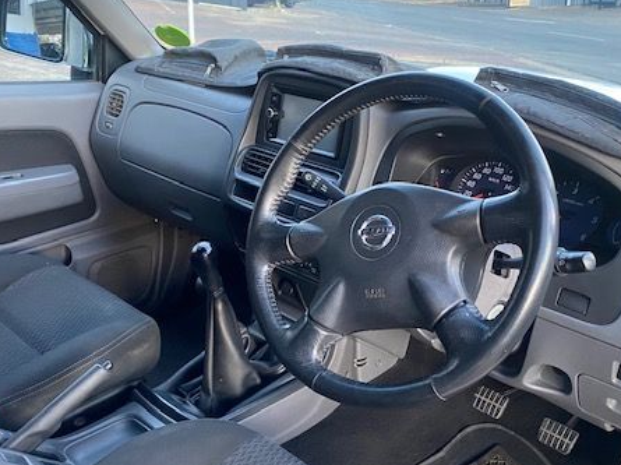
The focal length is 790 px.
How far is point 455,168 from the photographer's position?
1655 mm

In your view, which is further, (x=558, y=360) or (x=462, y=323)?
(x=558, y=360)

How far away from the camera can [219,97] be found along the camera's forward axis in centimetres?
220

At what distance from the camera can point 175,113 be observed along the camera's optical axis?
90.7 inches

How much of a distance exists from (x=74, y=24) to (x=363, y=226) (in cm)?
167

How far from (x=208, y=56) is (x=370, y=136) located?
897 mm

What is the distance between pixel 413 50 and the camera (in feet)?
7.81

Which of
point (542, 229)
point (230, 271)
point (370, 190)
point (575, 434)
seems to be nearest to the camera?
point (542, 229)

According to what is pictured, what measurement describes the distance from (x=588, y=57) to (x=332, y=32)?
2.80ft

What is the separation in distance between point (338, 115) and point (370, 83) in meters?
0.09

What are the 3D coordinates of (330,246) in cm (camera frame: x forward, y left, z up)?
(136, -3, -2)

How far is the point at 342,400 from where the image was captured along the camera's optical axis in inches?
48.3

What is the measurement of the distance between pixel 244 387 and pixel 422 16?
4.46 ft

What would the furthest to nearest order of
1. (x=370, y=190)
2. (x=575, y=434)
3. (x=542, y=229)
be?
(x=575, y=434), (x=370, y=190), (x=542, y=229)

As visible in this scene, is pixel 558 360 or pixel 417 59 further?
pixel 417 59

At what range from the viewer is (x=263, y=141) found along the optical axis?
200 centimetres

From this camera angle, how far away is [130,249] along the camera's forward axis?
2.72m

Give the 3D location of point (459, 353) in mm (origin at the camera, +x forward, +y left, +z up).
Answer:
(1152, -219, -178)

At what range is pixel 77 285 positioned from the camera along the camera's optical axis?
1.98 metres

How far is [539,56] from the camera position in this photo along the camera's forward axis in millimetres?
2201

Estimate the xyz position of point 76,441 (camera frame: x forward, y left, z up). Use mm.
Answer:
(1683, 506, -452)

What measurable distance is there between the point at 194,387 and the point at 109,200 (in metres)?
0.88
